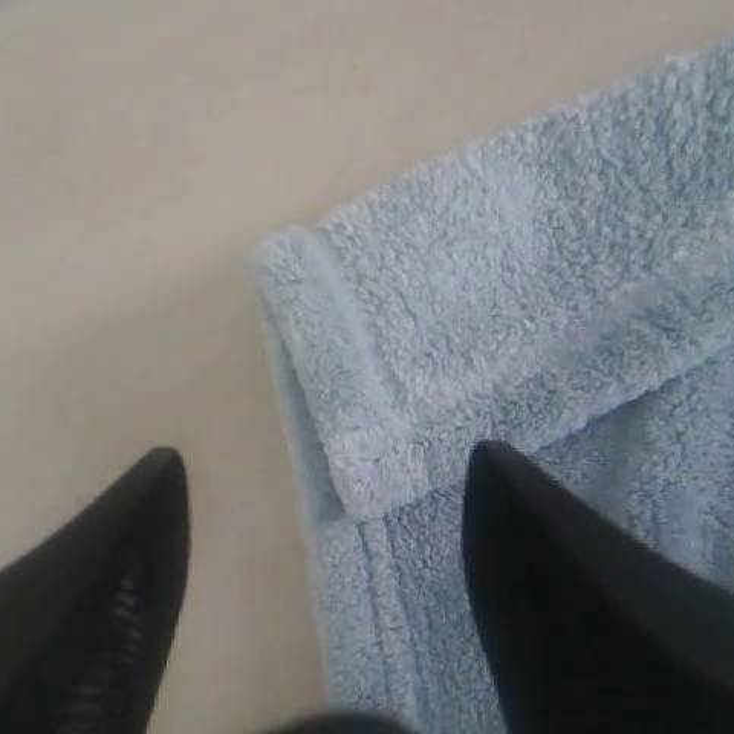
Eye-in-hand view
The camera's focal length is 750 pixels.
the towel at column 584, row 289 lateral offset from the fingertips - Right 63 millimeters.
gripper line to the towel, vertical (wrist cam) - Up 15 millimeters.
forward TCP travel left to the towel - 81 millimeters.
